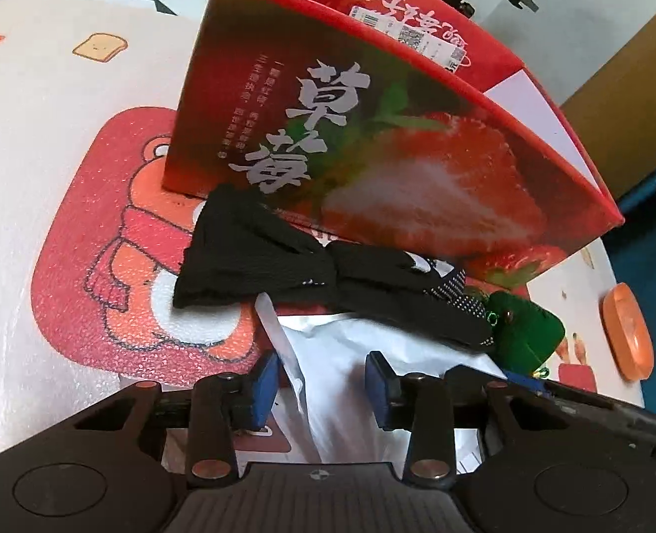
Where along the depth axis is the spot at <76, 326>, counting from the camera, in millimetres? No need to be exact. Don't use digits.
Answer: one hundred forty-two millimetres
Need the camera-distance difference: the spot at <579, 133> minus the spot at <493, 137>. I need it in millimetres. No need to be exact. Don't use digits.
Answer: four hundred thirty-one millimetres
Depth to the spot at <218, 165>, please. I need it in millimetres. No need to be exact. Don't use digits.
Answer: one hundred eighty-three millimetres
